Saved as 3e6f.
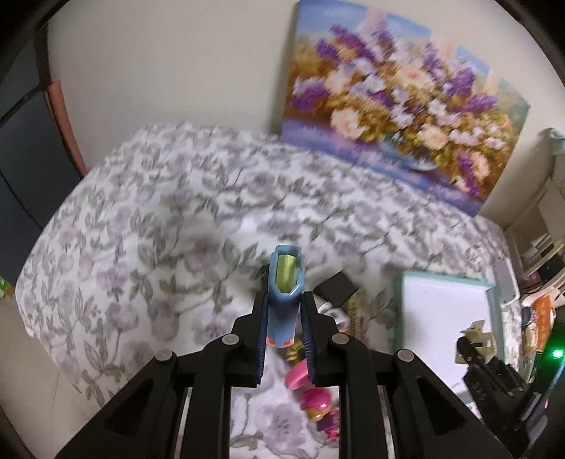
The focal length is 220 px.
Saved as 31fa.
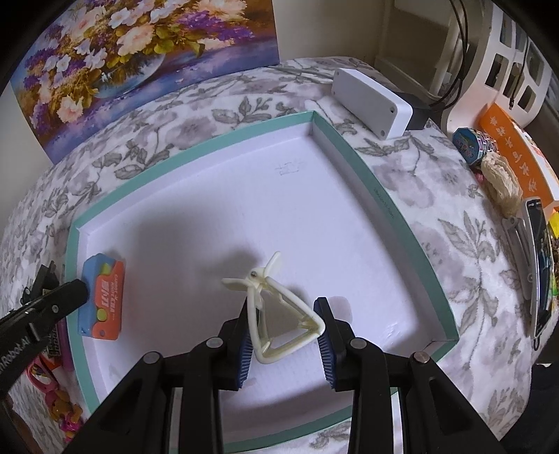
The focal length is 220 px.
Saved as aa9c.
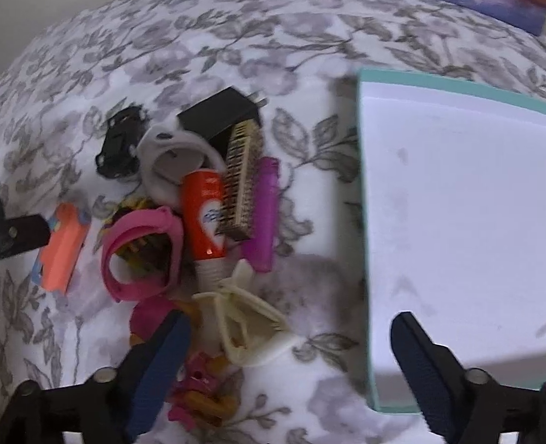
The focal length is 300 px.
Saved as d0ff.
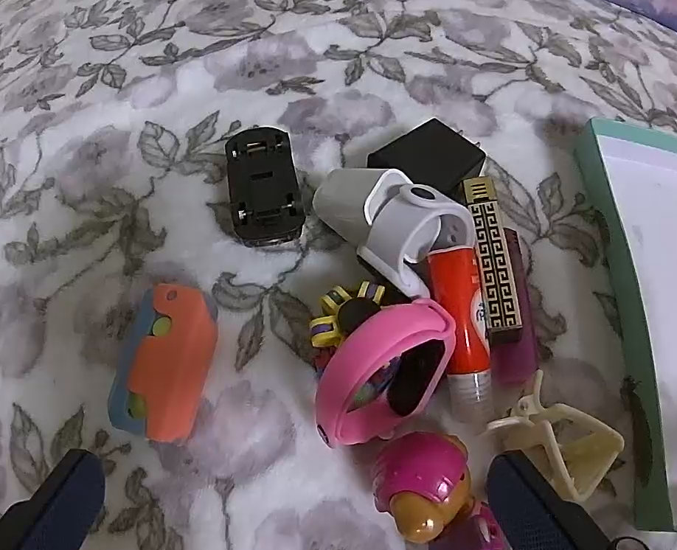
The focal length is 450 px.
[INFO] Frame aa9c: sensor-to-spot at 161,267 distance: 0.18 m
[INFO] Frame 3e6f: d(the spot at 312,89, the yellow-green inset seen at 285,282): 0.45 m
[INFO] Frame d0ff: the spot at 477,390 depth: 0.18 m
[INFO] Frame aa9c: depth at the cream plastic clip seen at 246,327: 0.13 m
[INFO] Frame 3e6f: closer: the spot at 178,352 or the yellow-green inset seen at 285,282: the yellow-green inset seen at 285,282
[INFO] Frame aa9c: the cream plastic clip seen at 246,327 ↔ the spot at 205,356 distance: 0.04 m
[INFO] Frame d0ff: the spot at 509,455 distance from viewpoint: 0.10 m
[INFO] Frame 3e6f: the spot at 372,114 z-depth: 0.38 m
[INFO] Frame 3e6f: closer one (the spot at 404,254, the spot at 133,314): the spot at 133,314
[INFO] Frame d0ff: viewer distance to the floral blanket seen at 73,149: 0.26 m
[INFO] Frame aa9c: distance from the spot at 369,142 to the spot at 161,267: 0.17 m
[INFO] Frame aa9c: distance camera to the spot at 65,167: 0.24 m
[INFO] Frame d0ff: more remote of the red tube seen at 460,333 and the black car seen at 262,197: the black car
